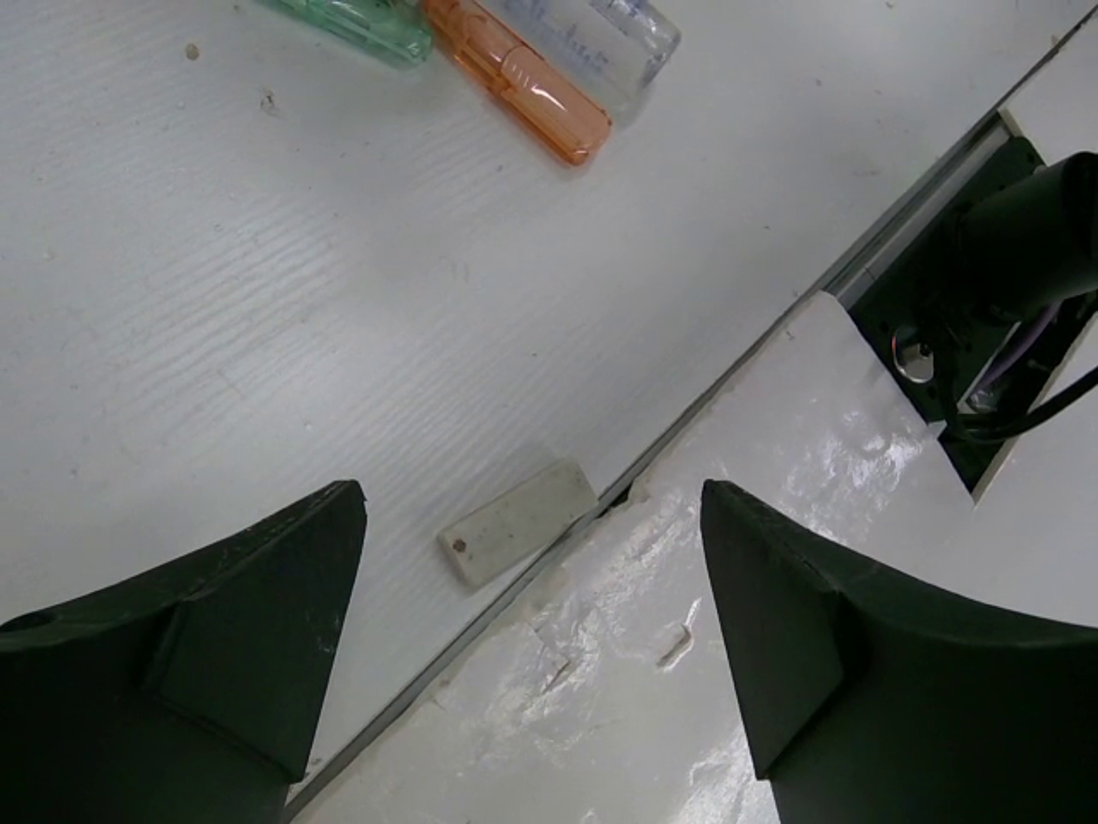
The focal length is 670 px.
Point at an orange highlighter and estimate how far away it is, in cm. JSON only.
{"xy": [551, 107], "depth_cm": 26.0}
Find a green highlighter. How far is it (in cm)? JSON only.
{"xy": [390, 30], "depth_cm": 24.1}
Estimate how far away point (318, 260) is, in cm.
22.6
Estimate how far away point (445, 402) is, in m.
0.234
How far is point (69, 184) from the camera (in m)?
0.201
